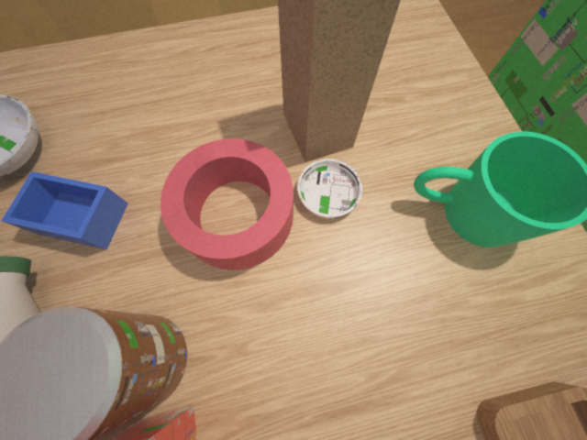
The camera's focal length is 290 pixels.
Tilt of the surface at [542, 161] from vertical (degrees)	4
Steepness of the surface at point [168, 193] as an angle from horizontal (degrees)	0
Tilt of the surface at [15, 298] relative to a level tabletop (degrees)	69
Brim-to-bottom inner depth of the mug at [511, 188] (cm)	6.7
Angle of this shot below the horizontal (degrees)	69
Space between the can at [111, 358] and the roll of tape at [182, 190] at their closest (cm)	5.8
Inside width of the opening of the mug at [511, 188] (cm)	7.8
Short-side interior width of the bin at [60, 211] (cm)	4.1
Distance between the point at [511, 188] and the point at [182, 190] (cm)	32.0
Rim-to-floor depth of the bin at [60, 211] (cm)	3.2
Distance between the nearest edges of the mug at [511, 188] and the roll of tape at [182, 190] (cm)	11.2
